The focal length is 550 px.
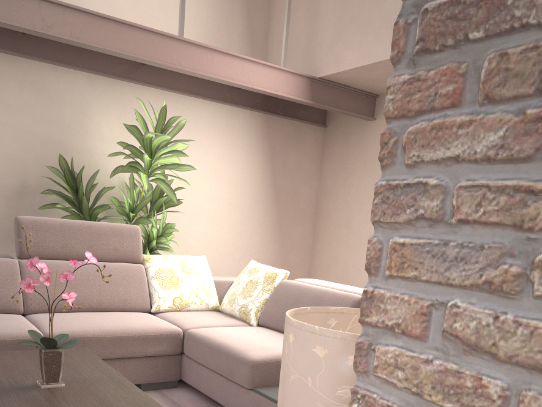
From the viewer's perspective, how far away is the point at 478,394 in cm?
66

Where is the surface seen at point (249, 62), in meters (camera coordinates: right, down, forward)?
(-0.15, -1.02, 4.60)

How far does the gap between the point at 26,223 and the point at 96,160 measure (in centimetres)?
124

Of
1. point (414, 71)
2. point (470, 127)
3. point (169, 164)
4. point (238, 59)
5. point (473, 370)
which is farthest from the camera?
point (238, 59)

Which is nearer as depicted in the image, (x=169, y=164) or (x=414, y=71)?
(x=414, y=71)

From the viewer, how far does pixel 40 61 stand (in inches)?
175

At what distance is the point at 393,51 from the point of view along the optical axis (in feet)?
2.85

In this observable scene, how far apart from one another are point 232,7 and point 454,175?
4985 millimetres

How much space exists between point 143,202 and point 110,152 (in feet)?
2.69

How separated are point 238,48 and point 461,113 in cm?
490

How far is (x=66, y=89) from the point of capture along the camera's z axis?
455 centimetres

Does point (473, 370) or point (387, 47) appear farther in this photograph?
point (387, 47)

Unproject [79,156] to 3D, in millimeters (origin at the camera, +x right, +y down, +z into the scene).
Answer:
(-1481, -337, 4583)

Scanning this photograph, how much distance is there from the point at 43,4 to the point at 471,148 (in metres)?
3.63

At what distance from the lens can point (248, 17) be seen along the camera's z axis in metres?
5.53

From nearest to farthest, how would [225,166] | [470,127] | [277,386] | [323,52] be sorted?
1. [470,127]
2. [277,386]
3. [323,52]
4. [225,166]

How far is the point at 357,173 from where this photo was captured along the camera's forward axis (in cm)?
541

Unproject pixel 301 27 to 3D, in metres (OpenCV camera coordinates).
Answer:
(0.26, -1.42, 5.20)

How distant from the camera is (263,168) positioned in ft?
18.1

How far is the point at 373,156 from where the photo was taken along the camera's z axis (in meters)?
5.26

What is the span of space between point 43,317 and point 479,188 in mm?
2999

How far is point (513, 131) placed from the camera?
2.23 ft

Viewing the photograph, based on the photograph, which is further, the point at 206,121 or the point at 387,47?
the point at 206,121
